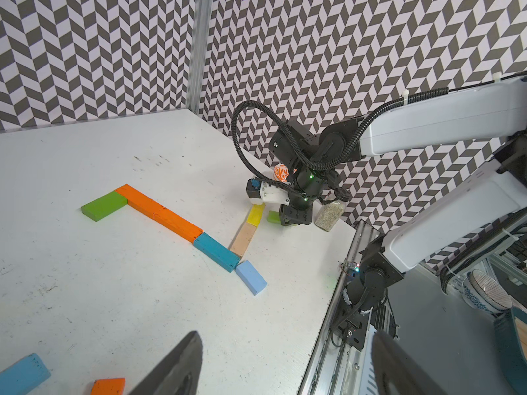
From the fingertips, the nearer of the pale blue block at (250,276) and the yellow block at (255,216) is the pale blue block.
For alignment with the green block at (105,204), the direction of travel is left.
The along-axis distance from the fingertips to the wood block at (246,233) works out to thirty-five centimetres.
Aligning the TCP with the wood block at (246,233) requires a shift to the left.
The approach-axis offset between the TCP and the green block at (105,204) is thirty centimetres.
